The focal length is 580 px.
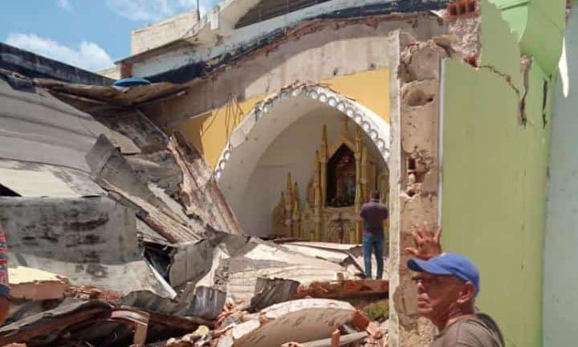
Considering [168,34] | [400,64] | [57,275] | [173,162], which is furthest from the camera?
[168,34]

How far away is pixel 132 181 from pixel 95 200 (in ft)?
6.89

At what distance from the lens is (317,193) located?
11.0m

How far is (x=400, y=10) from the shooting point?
30.6 ft

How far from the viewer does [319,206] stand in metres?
11.0

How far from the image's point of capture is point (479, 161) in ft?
12.0

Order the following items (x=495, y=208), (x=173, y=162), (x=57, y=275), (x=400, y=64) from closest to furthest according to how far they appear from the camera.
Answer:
(x=400, y=64) → (x=495, y=208) → (x=57, y=275) → (x=173, y=162)

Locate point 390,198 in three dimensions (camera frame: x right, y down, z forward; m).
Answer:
(0.56, 0.14, 3.23)

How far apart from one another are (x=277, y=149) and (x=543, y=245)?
6.70 m

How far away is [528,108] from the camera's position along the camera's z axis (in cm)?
490

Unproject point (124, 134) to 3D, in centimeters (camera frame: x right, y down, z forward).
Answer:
(-292, -69, 1028)

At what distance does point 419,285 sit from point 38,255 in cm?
435

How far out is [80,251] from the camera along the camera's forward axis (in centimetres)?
555

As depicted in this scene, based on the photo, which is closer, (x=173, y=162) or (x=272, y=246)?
(x=272, y=246)

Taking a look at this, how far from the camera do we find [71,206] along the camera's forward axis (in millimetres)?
5680

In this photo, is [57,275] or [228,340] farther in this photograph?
[57,275]

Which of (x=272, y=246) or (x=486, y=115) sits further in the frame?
(x=272, y=246)

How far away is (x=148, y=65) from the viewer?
15.5 m

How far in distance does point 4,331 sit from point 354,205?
7.32 m

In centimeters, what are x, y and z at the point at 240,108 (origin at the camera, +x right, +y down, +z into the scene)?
(-84, -114, 1011)

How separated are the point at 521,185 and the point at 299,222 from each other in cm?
697

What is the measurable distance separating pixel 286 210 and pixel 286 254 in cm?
451

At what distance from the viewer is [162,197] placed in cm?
845
